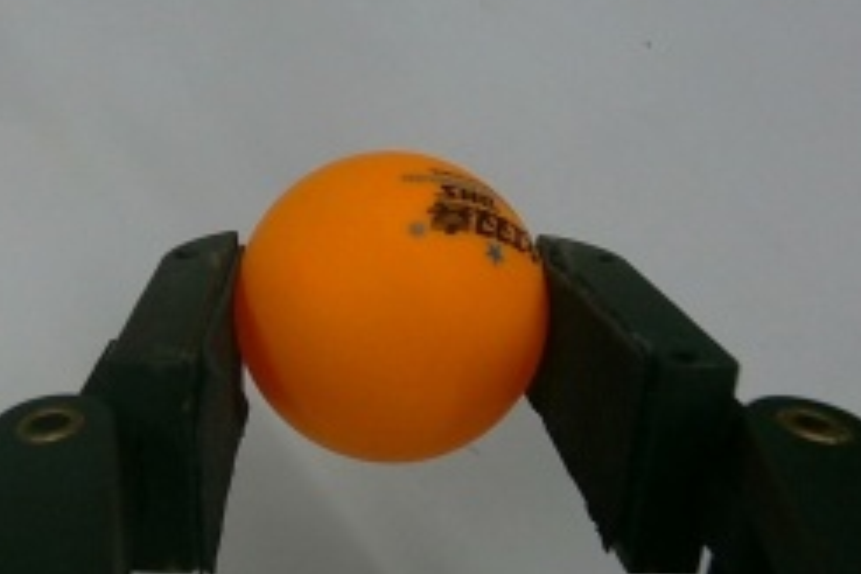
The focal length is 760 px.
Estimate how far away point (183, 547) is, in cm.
7.3
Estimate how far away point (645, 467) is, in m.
0.072
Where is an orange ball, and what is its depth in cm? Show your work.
Position in the image: (390, 295)
Opposite edges: (390, 152), (390, 460)
Size in the image = 460 - 152 = 308 px
Real size ≈ 3.5 cm
Depth = focal length · real size / size in the image = 760 · 3.5 / 308 = 8.6 cm
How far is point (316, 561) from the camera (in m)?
0.151
